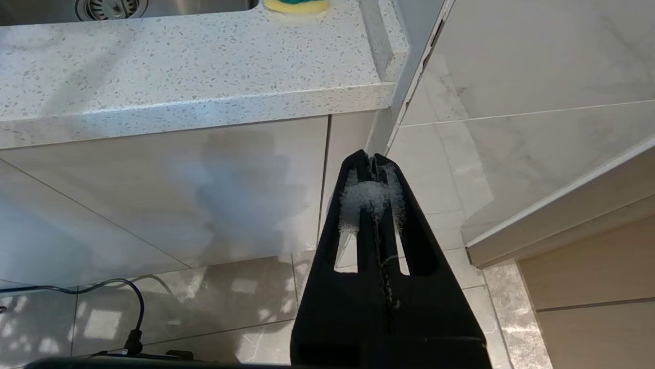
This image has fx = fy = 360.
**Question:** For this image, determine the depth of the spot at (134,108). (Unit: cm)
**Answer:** Roughly 28.3 centimeters

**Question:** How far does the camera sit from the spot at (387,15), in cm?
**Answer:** Roughly 27.0 centimeters

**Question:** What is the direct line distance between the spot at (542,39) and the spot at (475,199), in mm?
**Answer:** Roughly 380 millimeters

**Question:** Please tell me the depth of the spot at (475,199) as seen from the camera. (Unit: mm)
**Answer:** Roughly 594 millimeters

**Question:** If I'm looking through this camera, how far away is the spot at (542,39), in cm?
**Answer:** Roughly 24.9 centimeters

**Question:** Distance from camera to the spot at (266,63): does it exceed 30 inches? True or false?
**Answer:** False

